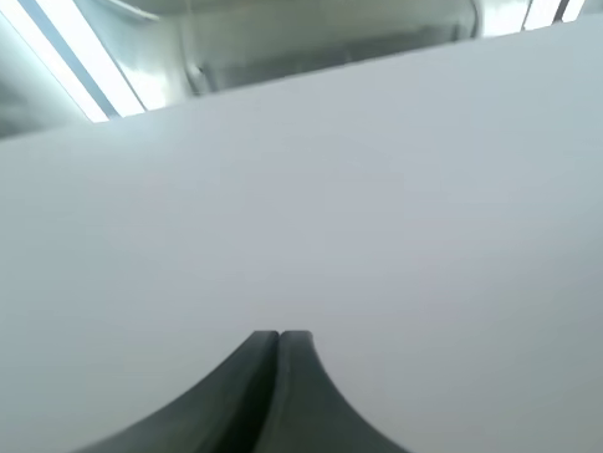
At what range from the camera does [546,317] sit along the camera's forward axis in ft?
1.56

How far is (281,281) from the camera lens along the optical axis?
1.686 feet

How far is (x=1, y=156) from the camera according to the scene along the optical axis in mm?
631

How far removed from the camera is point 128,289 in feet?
1.73

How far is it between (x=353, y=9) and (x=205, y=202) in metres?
1.79

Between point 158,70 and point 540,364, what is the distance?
213.4cm

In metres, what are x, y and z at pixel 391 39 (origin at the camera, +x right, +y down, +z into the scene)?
(0.414, -0.865, 2.213)

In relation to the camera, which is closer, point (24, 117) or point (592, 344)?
point (592, 344)

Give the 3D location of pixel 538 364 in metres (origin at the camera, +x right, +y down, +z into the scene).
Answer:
(0.236, 0.137, 0.462)

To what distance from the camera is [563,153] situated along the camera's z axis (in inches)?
21.07

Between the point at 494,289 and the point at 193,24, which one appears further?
the point at 193,24

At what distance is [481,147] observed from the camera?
54.1 centimetres

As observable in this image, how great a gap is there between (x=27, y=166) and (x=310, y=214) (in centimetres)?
36.2

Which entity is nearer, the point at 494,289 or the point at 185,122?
the point at 494,289

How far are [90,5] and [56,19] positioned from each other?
0.14 metres

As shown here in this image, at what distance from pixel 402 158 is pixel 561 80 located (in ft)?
0.75

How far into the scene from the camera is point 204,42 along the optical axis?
2.13 m

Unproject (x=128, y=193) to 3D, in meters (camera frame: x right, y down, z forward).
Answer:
(-0.200, -0.038, 0.576)

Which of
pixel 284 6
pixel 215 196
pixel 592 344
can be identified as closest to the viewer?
pixel 592 344

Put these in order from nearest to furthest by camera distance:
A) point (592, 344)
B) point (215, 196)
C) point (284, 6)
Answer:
1. point (592, 344)
2. point (215, 196)
3. point (284, 6)

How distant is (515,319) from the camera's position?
0.48 meters

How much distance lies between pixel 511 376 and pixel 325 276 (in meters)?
0.21

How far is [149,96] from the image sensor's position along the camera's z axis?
233.7 cm
